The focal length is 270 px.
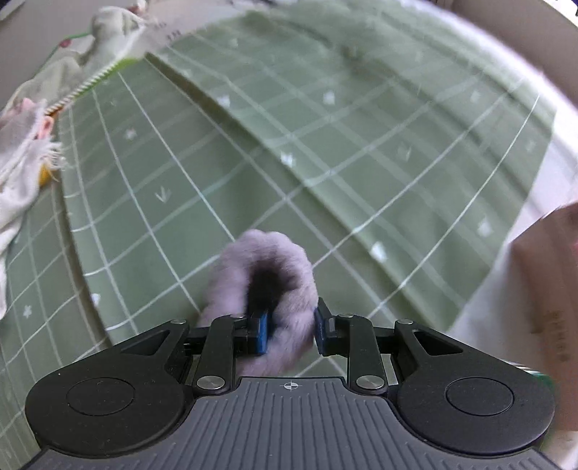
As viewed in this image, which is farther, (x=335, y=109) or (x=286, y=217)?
(x=335, y=109)

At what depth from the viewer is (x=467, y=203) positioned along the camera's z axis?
0.193 meters

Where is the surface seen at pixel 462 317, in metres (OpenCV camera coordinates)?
(0.122, 0.056, 0.156)

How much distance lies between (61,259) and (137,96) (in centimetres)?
21.4

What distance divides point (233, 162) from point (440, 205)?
17.2 cm

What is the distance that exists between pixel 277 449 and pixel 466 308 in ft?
0.574

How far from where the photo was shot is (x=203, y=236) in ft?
0.614

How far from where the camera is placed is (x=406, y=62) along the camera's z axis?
0.275 meters

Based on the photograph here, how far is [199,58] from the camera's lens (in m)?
0.290

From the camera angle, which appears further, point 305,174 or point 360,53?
point 360,53

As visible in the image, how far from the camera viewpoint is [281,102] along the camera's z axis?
24.2 cm

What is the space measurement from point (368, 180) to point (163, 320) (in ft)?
0.602

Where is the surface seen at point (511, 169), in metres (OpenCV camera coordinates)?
(0.236, -0.073, 0.208)

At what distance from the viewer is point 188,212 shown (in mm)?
195

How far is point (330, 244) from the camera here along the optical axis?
7.14 inches

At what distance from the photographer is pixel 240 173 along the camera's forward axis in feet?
0.673

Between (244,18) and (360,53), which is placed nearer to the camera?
(360,53)

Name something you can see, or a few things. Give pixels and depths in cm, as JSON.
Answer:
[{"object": "fluffy purple headband", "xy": [263, 275], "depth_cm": 11.6}, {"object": "green checked bedspread", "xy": [325, 145], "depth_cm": 21.8}]
